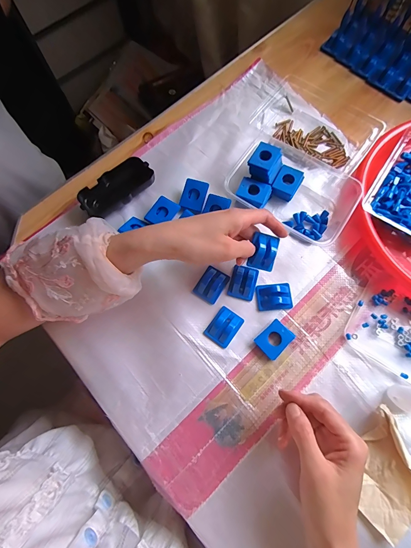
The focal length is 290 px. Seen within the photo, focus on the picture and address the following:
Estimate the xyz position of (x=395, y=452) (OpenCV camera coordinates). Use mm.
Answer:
(203, 190, 313)

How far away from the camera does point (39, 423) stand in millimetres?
464

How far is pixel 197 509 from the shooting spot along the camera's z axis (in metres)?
0.31

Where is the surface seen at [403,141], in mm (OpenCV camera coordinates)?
(283, -190, 420)

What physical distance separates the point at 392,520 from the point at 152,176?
49.3 centimetres

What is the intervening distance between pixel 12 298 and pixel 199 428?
252 millimetres

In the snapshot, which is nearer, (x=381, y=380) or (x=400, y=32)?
(x=381, y=380)

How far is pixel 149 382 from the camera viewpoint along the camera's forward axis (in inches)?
13.93

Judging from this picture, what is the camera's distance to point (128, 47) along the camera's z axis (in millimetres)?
1032

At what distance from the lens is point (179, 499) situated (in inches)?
12.54

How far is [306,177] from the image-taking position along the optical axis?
1.456 feet

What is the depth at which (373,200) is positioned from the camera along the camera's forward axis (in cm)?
39.8

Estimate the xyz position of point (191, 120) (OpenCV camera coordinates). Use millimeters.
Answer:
(-24, -254, 485)

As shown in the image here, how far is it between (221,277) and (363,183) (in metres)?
0.23

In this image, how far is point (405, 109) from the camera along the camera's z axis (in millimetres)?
479

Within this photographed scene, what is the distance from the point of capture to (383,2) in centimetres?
47.8

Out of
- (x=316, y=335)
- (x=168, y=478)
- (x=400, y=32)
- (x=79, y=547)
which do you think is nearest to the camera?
(x=79, y=547)

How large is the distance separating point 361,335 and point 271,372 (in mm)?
124

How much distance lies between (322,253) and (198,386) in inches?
9.53

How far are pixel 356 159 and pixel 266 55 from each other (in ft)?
0.88

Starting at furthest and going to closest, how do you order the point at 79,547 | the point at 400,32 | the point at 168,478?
1. the point at 400,32
2. the point at 168,478
3. the point at 79,547

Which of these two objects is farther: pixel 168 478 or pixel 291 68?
pixel 291 68
